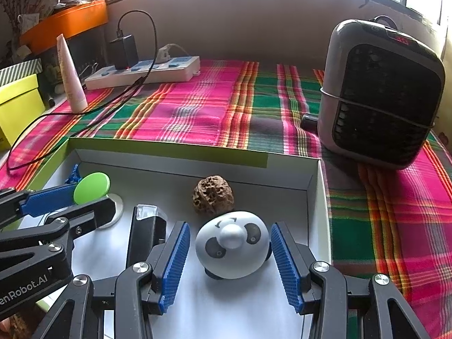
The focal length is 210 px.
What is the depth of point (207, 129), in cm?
22.8
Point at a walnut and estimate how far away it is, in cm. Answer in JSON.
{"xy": [211, 200], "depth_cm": 13.2}
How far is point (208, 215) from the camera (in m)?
0.132
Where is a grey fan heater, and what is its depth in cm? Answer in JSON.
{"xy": [382, 93], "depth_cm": 12.7}
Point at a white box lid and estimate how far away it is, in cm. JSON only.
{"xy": [196, 157], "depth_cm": 16.1}
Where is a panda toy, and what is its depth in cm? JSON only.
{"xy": [232, 245], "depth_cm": 11.5}
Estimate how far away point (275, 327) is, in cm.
9.6
